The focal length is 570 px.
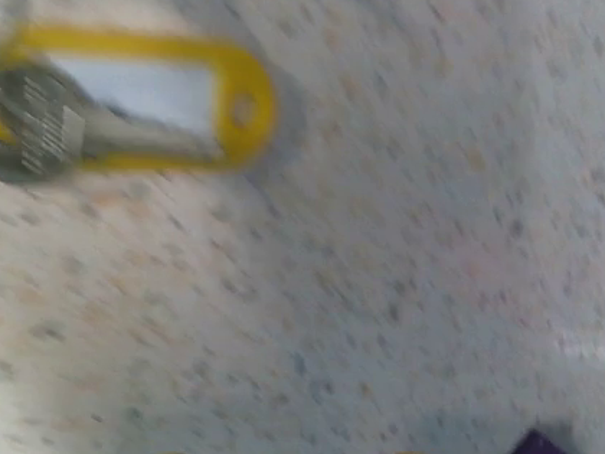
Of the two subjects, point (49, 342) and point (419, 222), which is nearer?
point (49, 342)

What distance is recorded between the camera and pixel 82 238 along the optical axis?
0.314ft

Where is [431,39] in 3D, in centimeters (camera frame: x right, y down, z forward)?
(2.6, -3.8, 12.0)

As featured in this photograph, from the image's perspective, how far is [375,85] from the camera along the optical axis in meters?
0.12

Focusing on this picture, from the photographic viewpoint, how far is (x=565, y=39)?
0.14 meters

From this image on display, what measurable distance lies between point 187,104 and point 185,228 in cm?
2.2

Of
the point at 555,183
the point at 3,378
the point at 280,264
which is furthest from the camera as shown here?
the point at 555,183

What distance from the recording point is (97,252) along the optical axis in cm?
9.8

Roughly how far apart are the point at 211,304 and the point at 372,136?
1.89 inches

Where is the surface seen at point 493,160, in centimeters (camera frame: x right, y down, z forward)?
(4.6, -1.6, 13.9)

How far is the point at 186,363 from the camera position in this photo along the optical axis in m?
0.11

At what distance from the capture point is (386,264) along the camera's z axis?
0.13 metres

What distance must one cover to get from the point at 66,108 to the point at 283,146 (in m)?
0.04

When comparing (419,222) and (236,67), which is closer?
(236,67)

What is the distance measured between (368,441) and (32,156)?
107 mm

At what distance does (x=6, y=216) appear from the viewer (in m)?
0.09

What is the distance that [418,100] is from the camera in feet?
0.40
